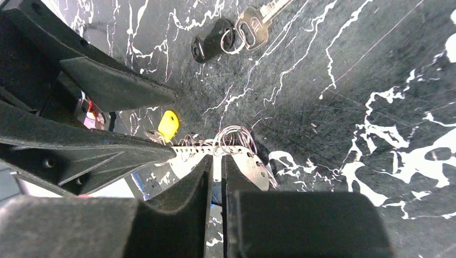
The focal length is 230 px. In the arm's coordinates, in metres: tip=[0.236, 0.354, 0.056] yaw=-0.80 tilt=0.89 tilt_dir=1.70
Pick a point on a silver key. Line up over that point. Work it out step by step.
Silver key: pixel (254, 18)
Where the gripper would land: (254, 140)
Error right in the picture ~ -0.001 m
Error up in the picture ~ 0.083 m
Picture right, in the arm's axes = (cos(yaw), sin(yaw)) = (cos(-0.80), sin(-0.80)) = (0.697, -0.717)
Picture up, in the arm's axes = (-sin(yaw), cos(yaw)) = (0.717, 0.697)
Move = error right * picture right + error up * picture up = -0.001 * (0.697, -0.717) + 0.083 * (0.717, 0.697) = (0.059, 0.059) m
Goal = tip + move = (0.236, 0.354) + (0.059, 0.059) = (0.295, 0.413) m
Length of the move = sqrt(0.059**2 + 0.059**2) = 0.083 m
Lined up before the move (within 0.02 m)? 0.083 >= 0.02, so no
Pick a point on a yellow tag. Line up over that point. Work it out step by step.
Yellow tag: pixel (168, 126)
Where the gripper would land: (254, 140)
Error right in the picture ~ -0.110 m
Error up in the picture ~ -0.017 m, after correcting for the viewing angle (in raw pixels, the point is above the landing spot)
Picture right, in the arm's axes = (cos(yaw), sin(yaw)) = (cos(-0.80), sin(-0.80)) = (0.697, -0.717)
Picture up, in the arm's axes = (-sin(yaw), cos(yaw)) = (0.717, 0.697)
Move = error right * picture right + error up * picture up = -0.110 * (0.697, -0.717) + (-0.017) * (0.717, 0.697) = (-0.089, 0.067) m
Goal = tip + move = (0.236, 0.354) + (-0.089, 0.067) = (0.147, 0.421) m
Length of the move = sqrt((-0.089)**2 + 0.067**2) = 0.111 m
Lined up before the move (within 0.02 m)? 0.111 >= 0.02, so no
